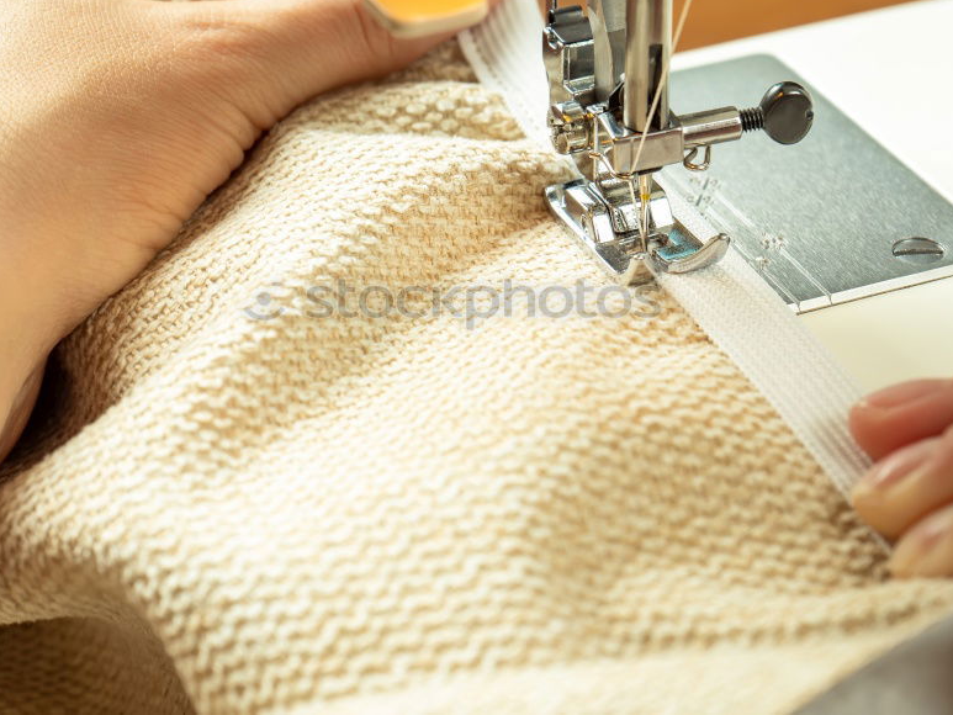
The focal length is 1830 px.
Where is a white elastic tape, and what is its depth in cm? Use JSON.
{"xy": [708, 289], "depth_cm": 31.3}
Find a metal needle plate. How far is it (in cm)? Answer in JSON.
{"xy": [821, 201], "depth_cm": 35.2}
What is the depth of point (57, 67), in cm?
32.7
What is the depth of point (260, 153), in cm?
34.6
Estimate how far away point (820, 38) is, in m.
0.411
